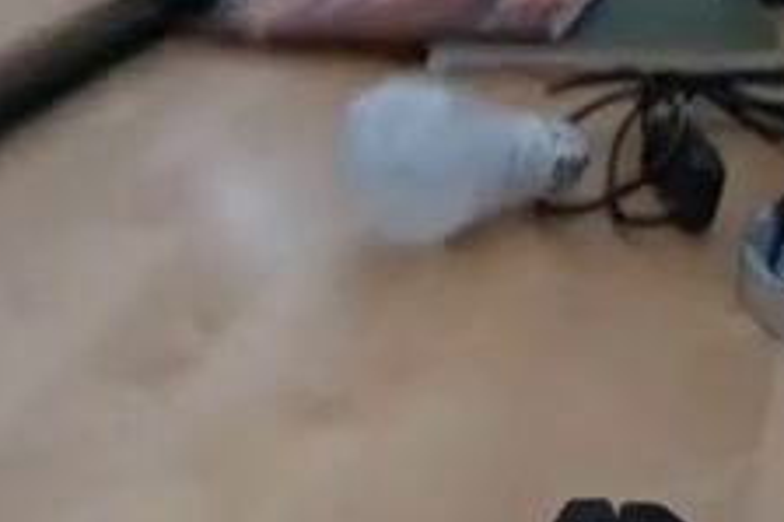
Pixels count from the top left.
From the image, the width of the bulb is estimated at 7.2 cm.
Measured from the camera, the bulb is 40.6 cm away.
